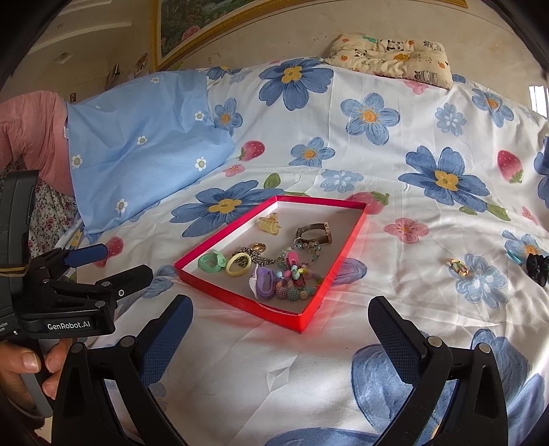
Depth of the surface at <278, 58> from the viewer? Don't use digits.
seven hundred forty-four millimetres
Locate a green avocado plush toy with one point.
no green avocado plush toy in view
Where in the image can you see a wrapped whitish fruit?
not visible
